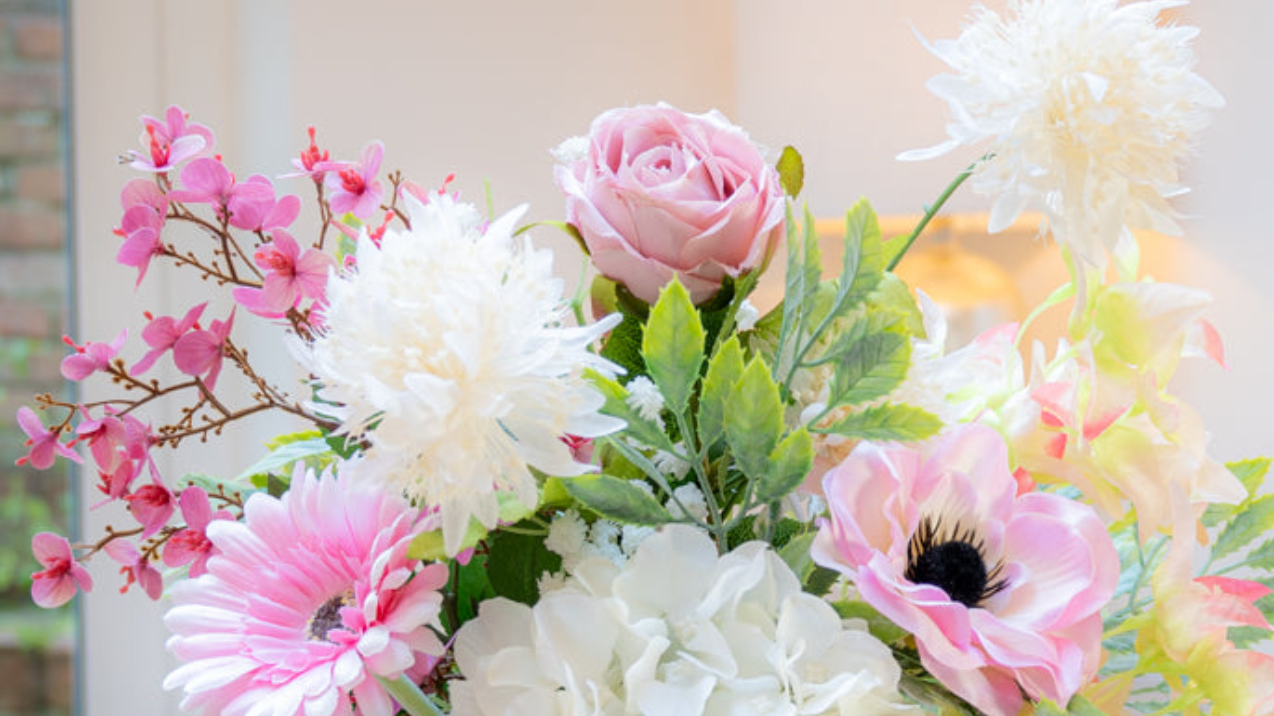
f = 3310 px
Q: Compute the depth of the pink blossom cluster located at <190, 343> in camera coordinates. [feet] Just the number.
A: 4.0
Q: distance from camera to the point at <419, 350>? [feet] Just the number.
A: 3.7
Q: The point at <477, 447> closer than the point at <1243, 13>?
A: yes
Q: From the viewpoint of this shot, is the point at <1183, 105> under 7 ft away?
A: yes
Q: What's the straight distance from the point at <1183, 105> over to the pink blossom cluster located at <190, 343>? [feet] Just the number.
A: 1.3
